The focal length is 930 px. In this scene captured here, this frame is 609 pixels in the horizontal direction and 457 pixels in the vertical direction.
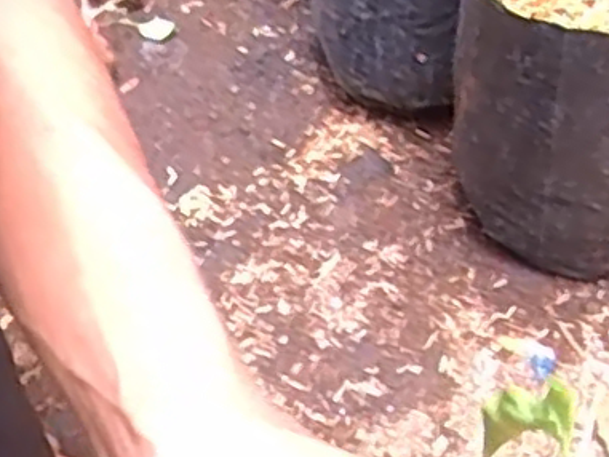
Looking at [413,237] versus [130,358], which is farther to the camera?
[413,237]

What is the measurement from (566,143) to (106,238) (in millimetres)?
239

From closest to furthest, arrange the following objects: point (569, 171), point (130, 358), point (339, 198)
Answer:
point (130, 358) < point (569, 171) < point (339, 198)

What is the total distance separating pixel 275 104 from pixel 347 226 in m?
0.12

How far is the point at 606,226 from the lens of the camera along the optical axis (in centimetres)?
44.9

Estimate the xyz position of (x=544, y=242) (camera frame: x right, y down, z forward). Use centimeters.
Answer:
(12.5, 0.7, 47.5)

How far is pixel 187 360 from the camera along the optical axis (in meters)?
0.23

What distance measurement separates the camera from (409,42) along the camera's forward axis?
0.52 metres

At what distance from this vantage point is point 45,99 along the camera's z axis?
0.26 m

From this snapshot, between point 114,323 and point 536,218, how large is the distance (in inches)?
11.09

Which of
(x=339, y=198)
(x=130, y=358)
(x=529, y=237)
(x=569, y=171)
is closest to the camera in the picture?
(x=130, y=358)

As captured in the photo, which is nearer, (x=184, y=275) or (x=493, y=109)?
(x=184, y=275)

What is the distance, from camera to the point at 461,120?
45.8 cm

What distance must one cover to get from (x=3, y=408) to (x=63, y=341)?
6.3 centimetres

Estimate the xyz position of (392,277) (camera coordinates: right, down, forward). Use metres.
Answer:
(0.048, 0.026, 0.503)

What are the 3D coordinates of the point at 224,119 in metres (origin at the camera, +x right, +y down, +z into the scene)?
(-0.050, -0.069, 0.597)

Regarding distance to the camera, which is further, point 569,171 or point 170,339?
point 569,171

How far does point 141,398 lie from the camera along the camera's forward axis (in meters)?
0.22

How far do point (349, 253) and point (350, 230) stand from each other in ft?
0.05

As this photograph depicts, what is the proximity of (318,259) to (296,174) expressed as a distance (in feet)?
0.23

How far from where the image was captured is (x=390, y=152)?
56.4cm

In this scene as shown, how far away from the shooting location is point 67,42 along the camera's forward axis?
280 millimetres

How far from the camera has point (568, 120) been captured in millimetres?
398
